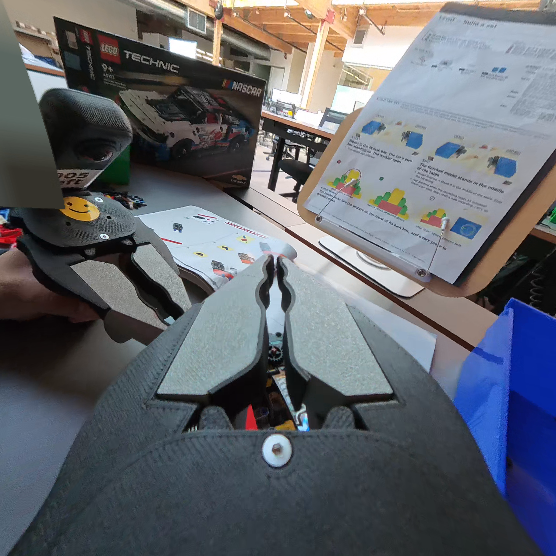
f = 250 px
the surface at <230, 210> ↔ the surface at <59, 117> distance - 17.6 inches
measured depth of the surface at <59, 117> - 5.3 inches
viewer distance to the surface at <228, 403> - 2.6 inches
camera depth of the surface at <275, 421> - 7.6 inches
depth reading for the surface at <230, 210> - 22.6 inches
